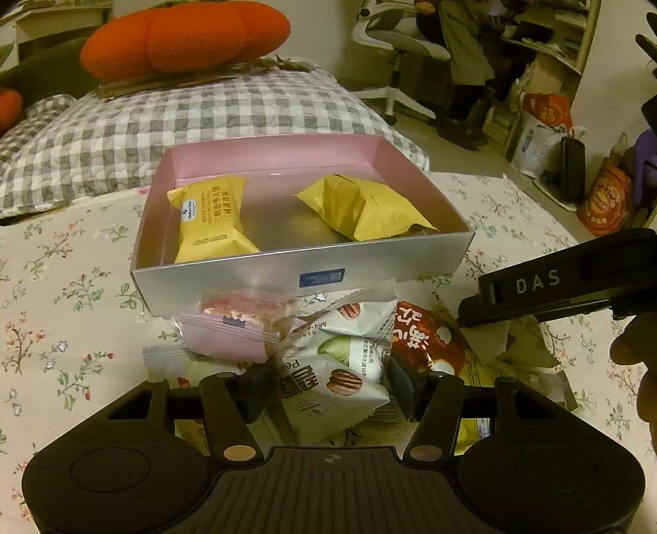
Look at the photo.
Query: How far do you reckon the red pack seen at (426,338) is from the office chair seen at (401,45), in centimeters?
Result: 159.8 centimeters.
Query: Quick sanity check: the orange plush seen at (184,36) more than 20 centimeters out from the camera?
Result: Yes.
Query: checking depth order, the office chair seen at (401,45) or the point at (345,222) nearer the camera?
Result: The point at (345,222).
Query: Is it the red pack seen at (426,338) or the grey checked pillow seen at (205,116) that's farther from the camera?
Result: The grey checked pillow.
